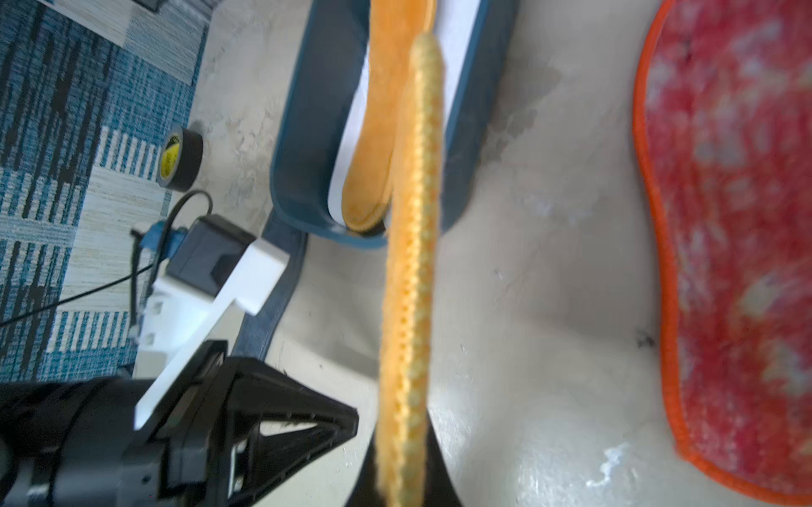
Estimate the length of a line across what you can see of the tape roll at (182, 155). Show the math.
Real size ~ 9.9 cm
Opposite edges: (172, 189), (189, 130)
Size in pixels = sqrt((189 - 172)**2 + (189 - 130)**2) = 61 px
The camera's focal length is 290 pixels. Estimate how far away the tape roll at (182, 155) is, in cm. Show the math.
Depth = focal length * real size / size in pixels = 290 * 9.9 / 61 = 47.1 cm
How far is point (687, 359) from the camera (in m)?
0.132
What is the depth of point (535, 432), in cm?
16.7
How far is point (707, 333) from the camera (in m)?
0.129
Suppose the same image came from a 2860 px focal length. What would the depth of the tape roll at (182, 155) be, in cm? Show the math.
Depth = focal length * real size / size in pixels = 2860 * 9.9 / 61 = 464.2 cm
